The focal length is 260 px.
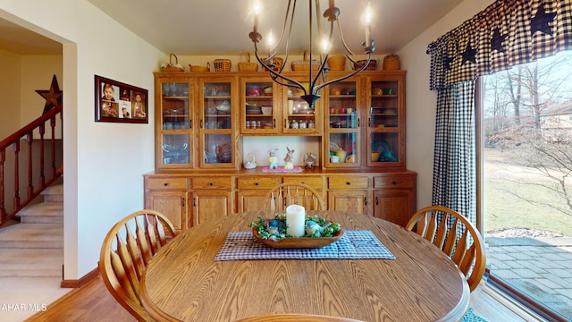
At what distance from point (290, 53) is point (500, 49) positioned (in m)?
2.26

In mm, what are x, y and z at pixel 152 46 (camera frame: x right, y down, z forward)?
(-1626, -1397, 3127)

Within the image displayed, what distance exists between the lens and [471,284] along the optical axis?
3.42ft

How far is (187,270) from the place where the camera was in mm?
998

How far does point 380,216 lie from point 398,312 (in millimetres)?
2377

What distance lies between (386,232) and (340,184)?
61.1 inches

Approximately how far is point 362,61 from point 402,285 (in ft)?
9.50

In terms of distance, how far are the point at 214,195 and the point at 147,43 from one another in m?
1.96

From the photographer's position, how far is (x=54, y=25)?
6.20 feet

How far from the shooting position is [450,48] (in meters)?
2.18

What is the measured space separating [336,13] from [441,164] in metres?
1.84

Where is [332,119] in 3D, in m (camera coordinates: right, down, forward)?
(0.59, -0.52, 3.21)

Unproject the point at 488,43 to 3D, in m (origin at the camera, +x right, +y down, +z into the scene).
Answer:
(1.42, -0.82, 1.80)

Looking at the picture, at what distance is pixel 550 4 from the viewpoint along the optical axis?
4.59 feet

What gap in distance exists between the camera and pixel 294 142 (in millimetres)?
3508

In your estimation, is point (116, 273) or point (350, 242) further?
point (350, 242)

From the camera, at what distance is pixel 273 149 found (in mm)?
3471

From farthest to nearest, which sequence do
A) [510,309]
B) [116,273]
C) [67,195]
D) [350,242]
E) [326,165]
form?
[326,165] → [67,195] → [510,309] → [350,242] → [116,273]

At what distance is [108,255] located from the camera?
40.0 inches

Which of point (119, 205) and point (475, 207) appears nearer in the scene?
point (475, 207)

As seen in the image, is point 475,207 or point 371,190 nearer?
point 475,207

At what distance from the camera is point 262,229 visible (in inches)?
48.8

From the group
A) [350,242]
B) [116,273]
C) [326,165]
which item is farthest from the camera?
[326,165]
